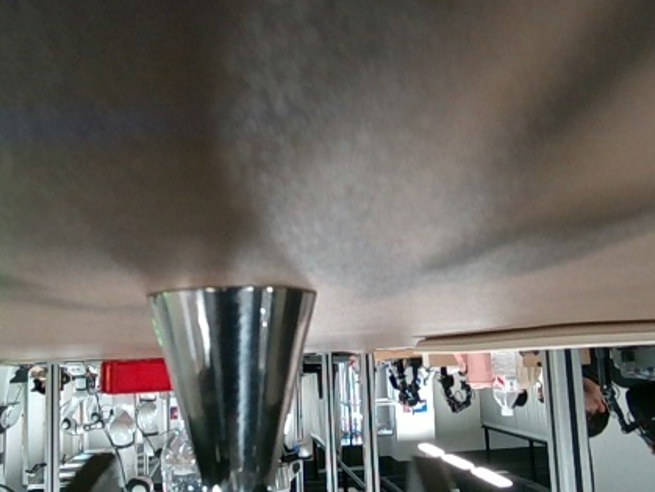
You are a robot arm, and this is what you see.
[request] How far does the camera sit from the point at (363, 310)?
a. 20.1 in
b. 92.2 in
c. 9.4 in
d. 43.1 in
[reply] c
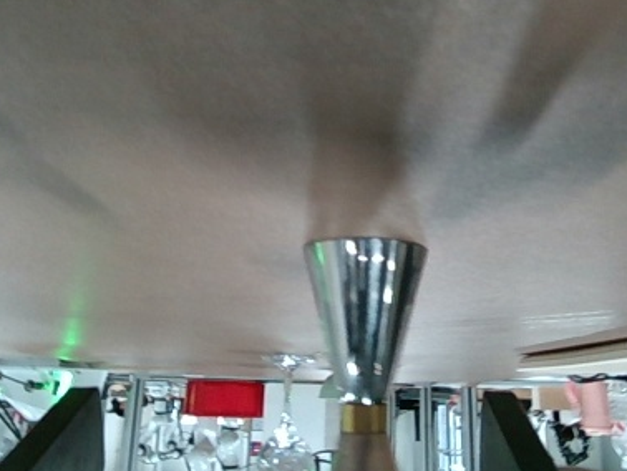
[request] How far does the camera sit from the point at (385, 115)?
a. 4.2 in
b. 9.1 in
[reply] a
